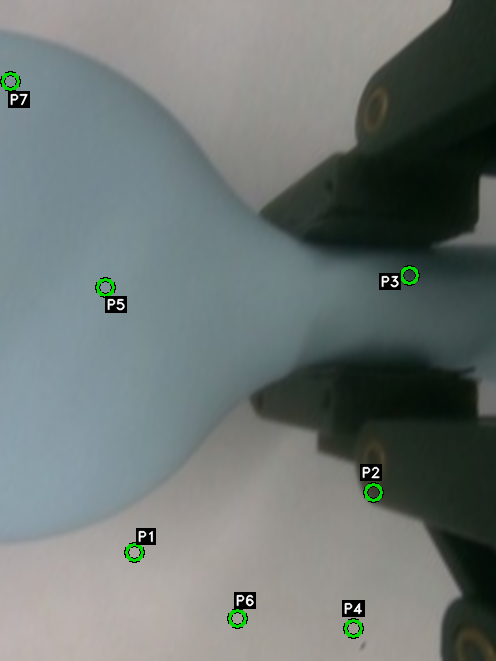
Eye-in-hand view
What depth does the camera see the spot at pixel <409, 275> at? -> 86 mm
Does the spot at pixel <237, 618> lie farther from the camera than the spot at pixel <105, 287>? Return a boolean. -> True
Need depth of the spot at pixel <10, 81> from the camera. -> 77 mm
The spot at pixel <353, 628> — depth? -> 132 mm
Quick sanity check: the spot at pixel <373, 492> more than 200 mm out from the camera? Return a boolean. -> False
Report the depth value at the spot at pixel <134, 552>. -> 134 mm
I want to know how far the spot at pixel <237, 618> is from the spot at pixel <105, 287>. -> 101 mm
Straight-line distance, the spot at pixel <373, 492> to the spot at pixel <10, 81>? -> 76 mm
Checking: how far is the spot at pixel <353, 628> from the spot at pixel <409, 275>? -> 98 mm
